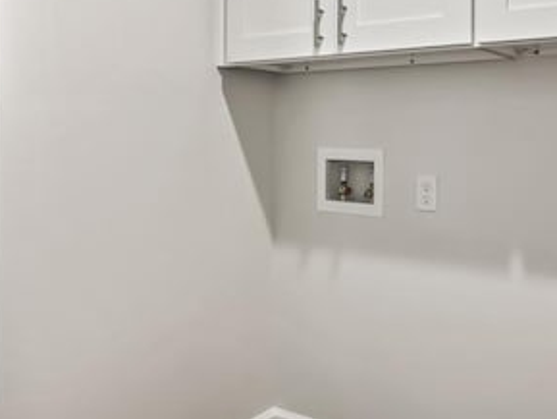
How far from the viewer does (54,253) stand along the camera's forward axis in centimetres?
169

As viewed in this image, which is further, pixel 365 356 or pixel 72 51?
pixel 365 356

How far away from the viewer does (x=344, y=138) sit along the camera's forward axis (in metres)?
2.17

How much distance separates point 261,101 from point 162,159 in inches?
20.0

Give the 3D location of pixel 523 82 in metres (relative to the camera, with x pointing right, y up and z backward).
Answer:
(0.71, 0.37, -1.79)

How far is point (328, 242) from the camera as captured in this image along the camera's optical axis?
226cm

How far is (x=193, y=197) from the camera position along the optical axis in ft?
6.76

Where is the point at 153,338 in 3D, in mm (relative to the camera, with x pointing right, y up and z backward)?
(-366, -372, -1993)

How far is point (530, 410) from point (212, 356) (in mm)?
993

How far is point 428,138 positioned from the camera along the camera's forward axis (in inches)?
78.4

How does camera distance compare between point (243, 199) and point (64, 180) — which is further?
point (243, 199)

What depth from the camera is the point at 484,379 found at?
6.50 ft

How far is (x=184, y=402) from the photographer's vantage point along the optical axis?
2.11m

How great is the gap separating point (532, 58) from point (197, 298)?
1264 millimetres

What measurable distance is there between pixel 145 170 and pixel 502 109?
41.8 inches

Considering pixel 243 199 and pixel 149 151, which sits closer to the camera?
pixel 149 151

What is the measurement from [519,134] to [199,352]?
3.96 feet

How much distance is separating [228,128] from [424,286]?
82 centimetres

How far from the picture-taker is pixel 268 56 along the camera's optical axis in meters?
1.95

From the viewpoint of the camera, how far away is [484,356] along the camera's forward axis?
1.97 meters

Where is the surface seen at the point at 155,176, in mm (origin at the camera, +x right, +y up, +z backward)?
(-363, 104, -1930)
